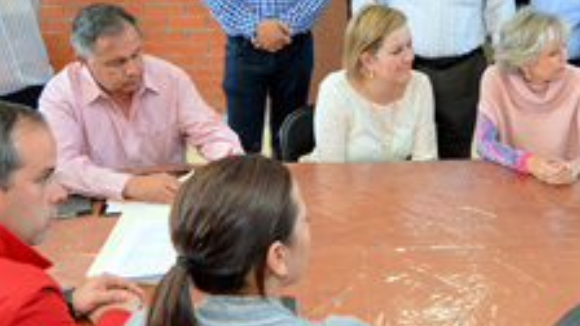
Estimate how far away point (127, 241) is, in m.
1.71
